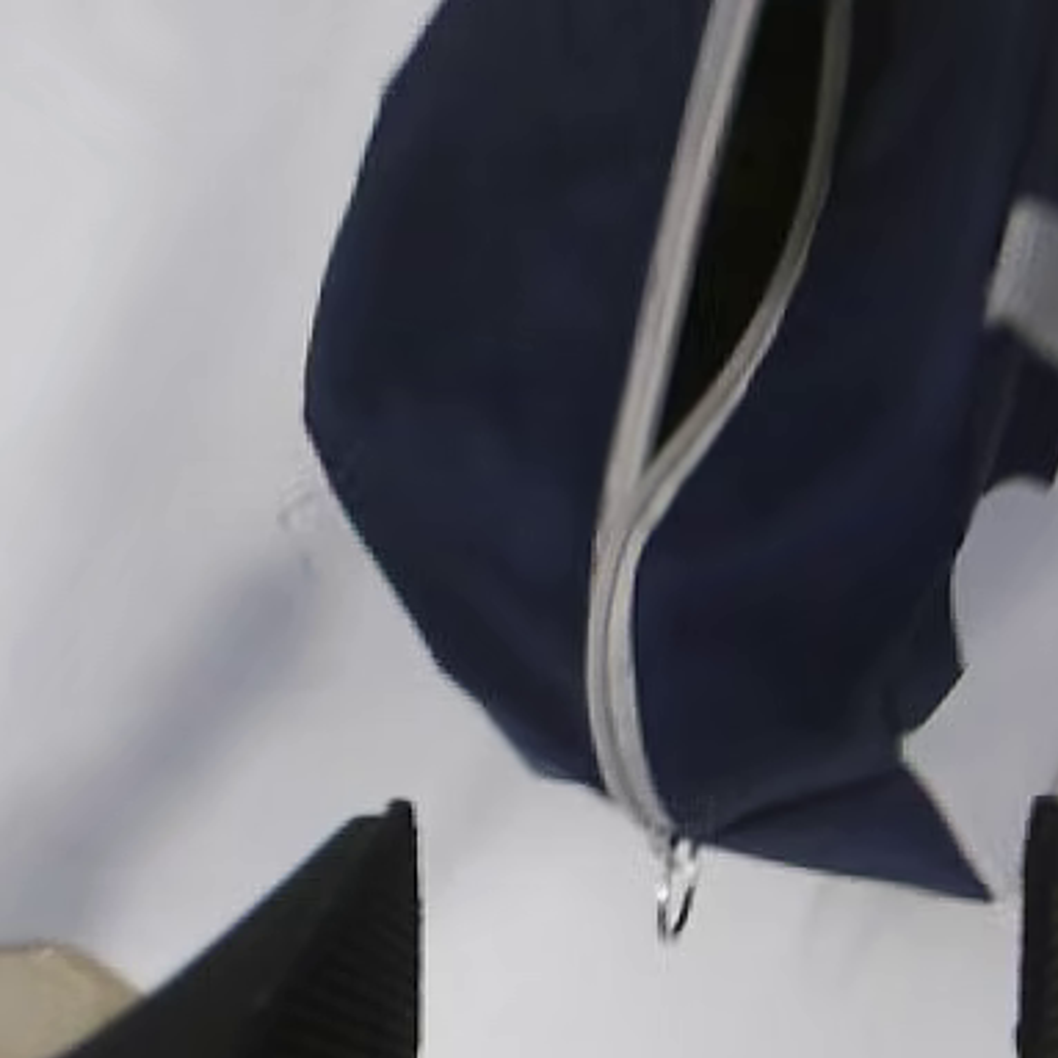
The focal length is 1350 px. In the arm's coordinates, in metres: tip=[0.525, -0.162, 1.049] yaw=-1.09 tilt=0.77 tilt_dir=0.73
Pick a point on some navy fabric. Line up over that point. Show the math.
Navy fabric: pixel (482, 291)
Spot straight below the gripper: (919, 999)
Gap right in the image: about -0.052 m
Gap up in the image: about 0.107 m
Image right, in the arm's axes = (cos(yaw), sin(yaw)) = (cos(-1.09), sin(-1.09)) = (0.462, -0.887)
Image up, in the arm's axes = (-sin(yaw), cos(yaw)) = (0.887, 0.462)
Move = gap right * image right + gap up * image up = -0.052 * (0.462, -0.887) + 0.107 * (0.887, 0.462) = (0.071, 0.096) m
Target = tip + move = (0.525, -0.162) + (0.071, 0.096) = (0.596, -0.066) m
Length of the move = sqrt(0.071^2 + 0.096^2) = 0.119 m
Lined up before moving (within 0.02 m)? 0.119 >= 0.02, so no
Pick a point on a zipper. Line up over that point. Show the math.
Zipper: pixel (642, 484)
Spot straight below the gripper: (919, 999)
Gap right in the image: about -0.030 m
Gap up in the image: about 0.077 m
Image right, in the arm's axes = (cos(yaw), sin(yaw)) = (cos(-1.09), sin(-1.09)) = (0.462, -0.887)
Image up, in the arm's axes = (-sin(yaw), cos(yaw)) = (0.887, 0.462)
Move = gap right * image right + gap up * image up = -0.030 * (0.462, -0.887) + 0.077 * (0.887, 0.462) = (0.054, 0.062) m
Target = tip + move = (0.525, -0.162) + (0.054, 0.062) = (0.579, -0.100) m
Length of the move = sqrt(0.054^2 + 0.062^2) = 0.082 m
Lined up before moving (within 0.02 m)? 0.082 >= 0.02, so no
